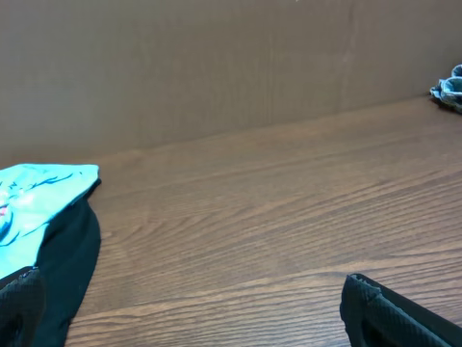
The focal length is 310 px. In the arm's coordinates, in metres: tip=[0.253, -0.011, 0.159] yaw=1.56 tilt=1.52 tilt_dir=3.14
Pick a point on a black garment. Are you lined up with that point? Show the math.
Black garment: at (74, 254)
Going straight down, the gripper lands: below the image
Offset right in the image ≈ -0.163 m
Offset up in the image ≈ 0.203 m
Image right, in the arm's axes = (cos(yaw), sin(yaw)) = (cos(1.56), sin(1.56)) = (0.011, 1.000)
Image up, in the arm's axes = (-sin(yaw), cos(yaw)) = (-1.000, 0.011)
Move = offset right * image right + offset up * image up = -0.163 * (0.011, 1.000) + 0.203 * (-1.000, 0.011) = (-0.205, -0.161) m
Goal = tip + move = (0.253, -0.011) + (-0.205, -0.161) = (0.048, -0.172) m
Distance to move = sqrt((-0.205)^2 + (-0.161)^2) = 0.261 m
Lined up (within 0.02 m)? 0.261 >= 0.02, so no
